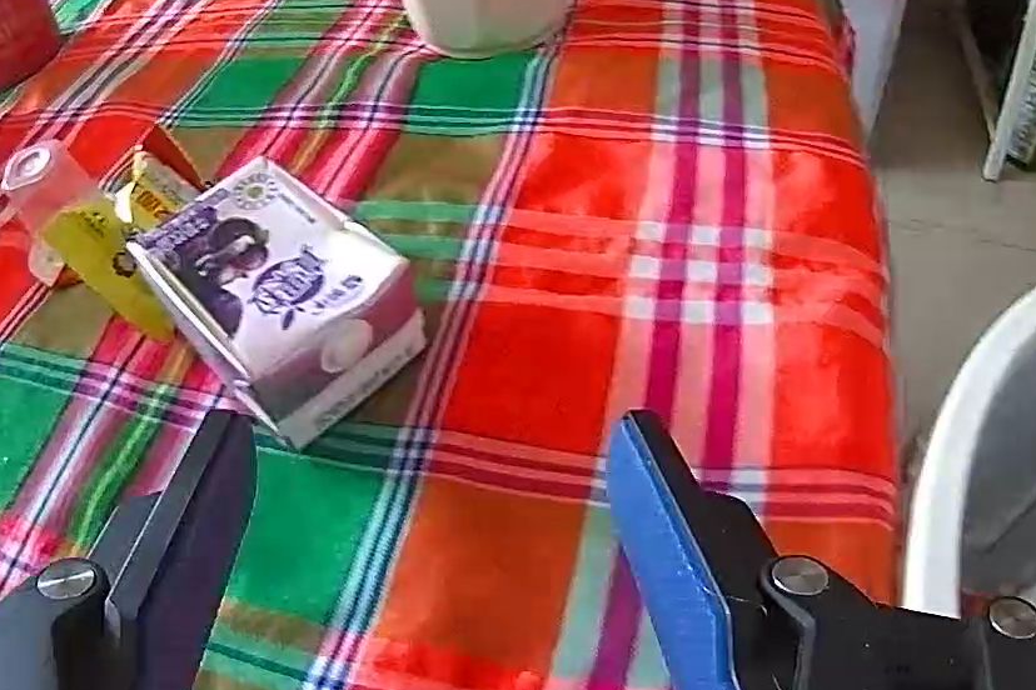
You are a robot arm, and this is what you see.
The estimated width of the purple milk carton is 54 millimetres.
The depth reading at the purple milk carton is 190 millimetres.
